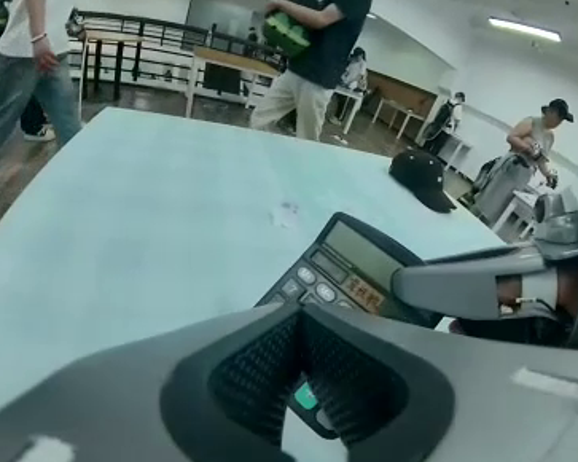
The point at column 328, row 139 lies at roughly 3.3 meters from the camera.
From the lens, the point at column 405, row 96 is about 5.0 meters away.
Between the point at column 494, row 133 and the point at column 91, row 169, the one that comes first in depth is the point at column 91, row 169.
